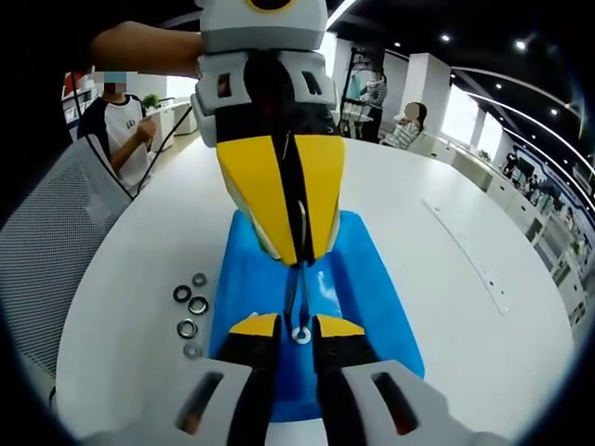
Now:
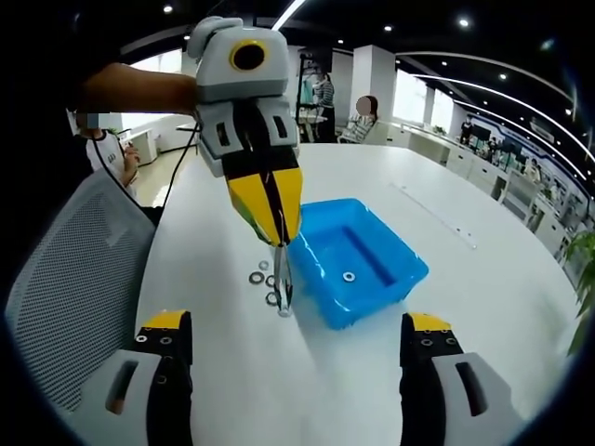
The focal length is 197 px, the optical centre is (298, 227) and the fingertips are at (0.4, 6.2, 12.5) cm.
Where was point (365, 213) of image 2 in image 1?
[363, 236]
